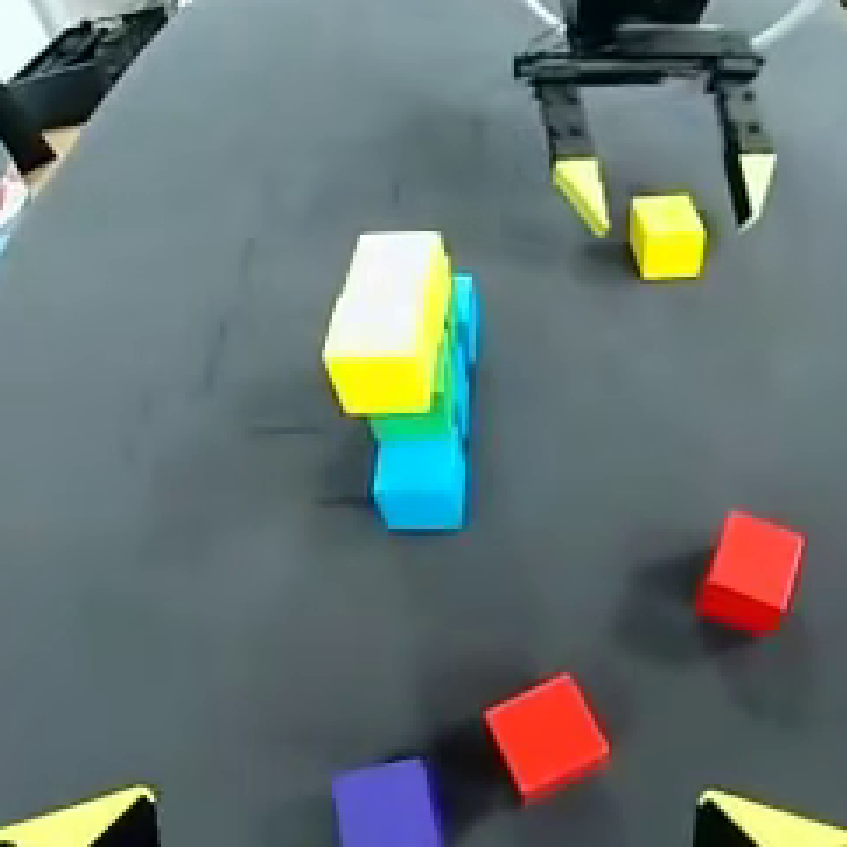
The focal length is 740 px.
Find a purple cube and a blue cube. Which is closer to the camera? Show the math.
Purple cube: pixel (383, 806), depth ≈ 22.0 cm
Blue cube: pixel (414, 467), depth ≈ 27.3 cm
Depths: 22.0 < 27.3
Answer: purple cube
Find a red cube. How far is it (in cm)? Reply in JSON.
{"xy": [750, 586], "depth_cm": 23.5}
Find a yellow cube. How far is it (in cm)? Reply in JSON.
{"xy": [393, 309], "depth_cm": 23.4}
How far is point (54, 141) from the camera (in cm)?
203.4
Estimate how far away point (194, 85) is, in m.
0.523
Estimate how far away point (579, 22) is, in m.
0.304
